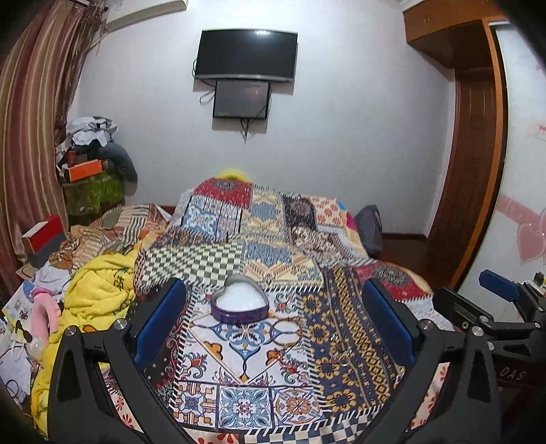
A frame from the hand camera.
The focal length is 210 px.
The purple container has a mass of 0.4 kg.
[request] Give the depth of the purple heart-shaped box at pixel (240, 305) relative to the camera. Tell me briefly.
[reply] Estimated at 337 mm.
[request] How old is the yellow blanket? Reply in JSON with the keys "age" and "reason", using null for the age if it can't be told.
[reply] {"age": null, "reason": "The age of the blanket can't be told from the photo."}
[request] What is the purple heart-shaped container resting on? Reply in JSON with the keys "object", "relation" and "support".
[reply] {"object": "purple heart-shaped container", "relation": "on", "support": "patchwork quilt"}
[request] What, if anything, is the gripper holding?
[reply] Nothing
[request] Depth-wise, the patchwork quilt at pixel (253, 345) or the yellow blanket at pixel (99, 287): which comes first? Tell me briefly.
[reply] The patchwork quilt, I think.
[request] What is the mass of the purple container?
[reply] 0.4 kg
